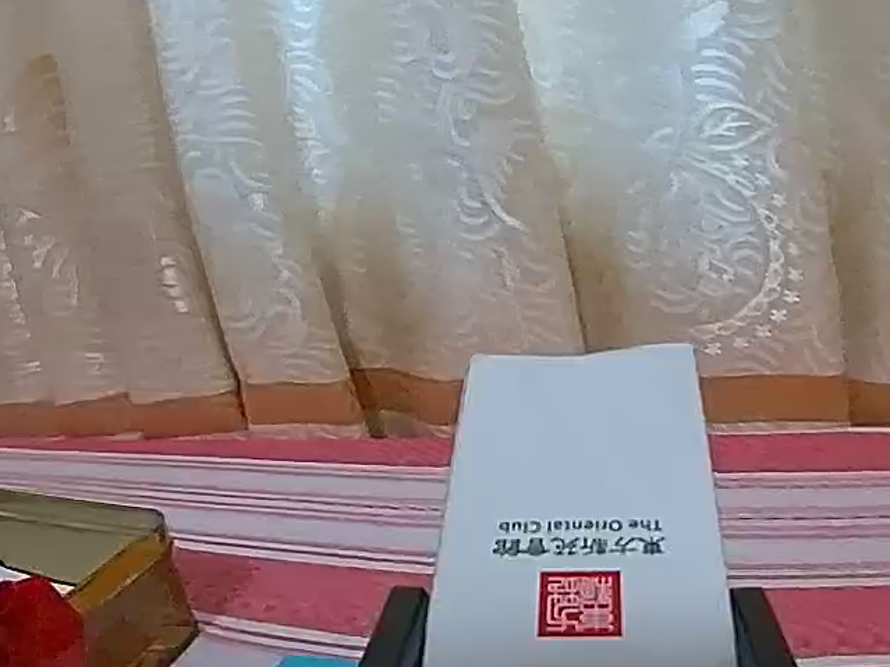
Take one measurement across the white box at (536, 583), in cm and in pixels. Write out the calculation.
Physical size ~ 3.9 cm
Opposite edges: (433, 590), (724, 573)
Size in the image = sqrt((724 - 433)**2 + (590 - 573)**2) = 291 px
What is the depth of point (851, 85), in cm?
44.3
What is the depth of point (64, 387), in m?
0.583
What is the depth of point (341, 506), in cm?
44.9
